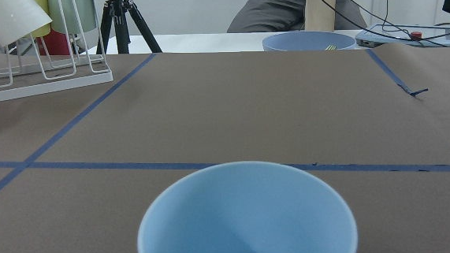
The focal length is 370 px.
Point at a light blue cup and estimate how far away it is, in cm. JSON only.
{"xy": [230, 210], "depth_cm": 17.2}
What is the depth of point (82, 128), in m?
0.412
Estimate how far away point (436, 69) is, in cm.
55.2
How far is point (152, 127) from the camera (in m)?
0.406
